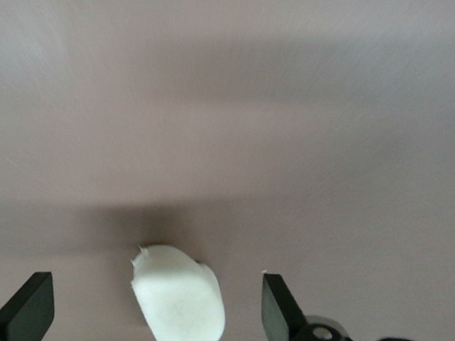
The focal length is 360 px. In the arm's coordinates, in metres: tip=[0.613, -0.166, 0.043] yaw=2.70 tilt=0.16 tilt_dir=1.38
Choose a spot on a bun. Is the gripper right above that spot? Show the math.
Bun: pixel (179, 300)
Spot straight below the gripper: (158, 269)
Gap right in the image ≈ 0.010 m
Gap up in the image ≈ -0.015 m
Image right, in the arm's axes = (cos(yaw), sin(yaw)) = (cos(2.70), sin(2.70)) = (-0.904, 0.427)
Image up, in the arm's axes = (-sin(yaw), cos(yaw)) = (-0.427, -0.904)
Move = gap right · image right + gap up · image up = 0.010 · (-0.904, 0.427) + (-0.015) · (-0.427, -0.904) = (-0.003, 0.018) m
New position = tip + move = (0.613, -0.166) + (-0.003, 0.018) = (0.610, -0.148) m
Distance to move = √((-0.003)² + 0.018²) = 0.018 m
Lined up (within 0.02 m)? 0.018 < 0.02, so yes
